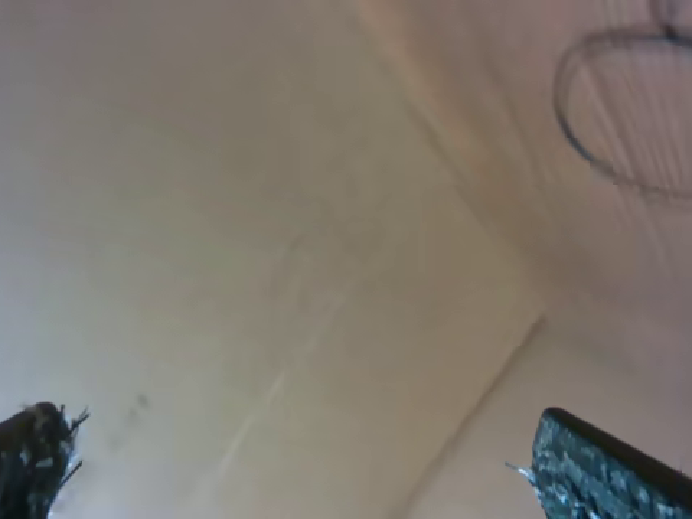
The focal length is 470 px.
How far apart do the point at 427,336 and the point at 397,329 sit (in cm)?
10.6

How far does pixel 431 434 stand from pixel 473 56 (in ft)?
3.018

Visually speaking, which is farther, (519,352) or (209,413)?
(519,352)

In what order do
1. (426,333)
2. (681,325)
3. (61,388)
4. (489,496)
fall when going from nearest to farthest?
(61,388) < (681,325) < (426,333) < (489,496)

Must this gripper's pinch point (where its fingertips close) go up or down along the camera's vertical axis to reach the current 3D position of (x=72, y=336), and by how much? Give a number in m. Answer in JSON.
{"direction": "down", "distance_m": 0.045}

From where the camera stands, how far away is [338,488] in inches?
37.72

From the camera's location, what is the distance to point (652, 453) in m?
1.068

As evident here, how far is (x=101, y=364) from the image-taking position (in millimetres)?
497

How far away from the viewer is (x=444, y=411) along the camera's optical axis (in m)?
1.134

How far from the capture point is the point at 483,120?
0.550 meters

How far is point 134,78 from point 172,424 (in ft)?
1.412

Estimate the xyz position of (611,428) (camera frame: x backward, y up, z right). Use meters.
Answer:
(-1.121, -0.389, 0.609)

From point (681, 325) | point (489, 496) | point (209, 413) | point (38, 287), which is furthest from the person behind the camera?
point (489, 496)

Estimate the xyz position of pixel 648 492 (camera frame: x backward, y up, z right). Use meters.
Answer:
(-0.070, -0.033, 0.043)

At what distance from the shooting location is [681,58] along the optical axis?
332 mm

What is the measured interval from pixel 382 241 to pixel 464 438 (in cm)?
76.3

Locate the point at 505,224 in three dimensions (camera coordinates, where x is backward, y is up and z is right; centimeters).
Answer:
(-78.4, 5.8, 25.8)

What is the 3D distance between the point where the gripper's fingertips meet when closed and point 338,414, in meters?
0.792

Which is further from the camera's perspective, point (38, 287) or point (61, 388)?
point (61, 388)

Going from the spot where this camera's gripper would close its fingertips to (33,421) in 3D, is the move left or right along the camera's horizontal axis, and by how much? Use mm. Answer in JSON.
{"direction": "left", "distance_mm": 47}

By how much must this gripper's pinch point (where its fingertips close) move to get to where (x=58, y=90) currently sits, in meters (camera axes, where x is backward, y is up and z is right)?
(-0.275, 0.176, -0.232)

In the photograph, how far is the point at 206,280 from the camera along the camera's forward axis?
549mm

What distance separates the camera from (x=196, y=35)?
0.431 m

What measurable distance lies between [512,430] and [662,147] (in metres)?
0.968

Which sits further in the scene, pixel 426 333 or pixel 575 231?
pixel 426 333

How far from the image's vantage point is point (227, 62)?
46.1 cm

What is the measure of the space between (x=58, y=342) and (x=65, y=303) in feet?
0.146
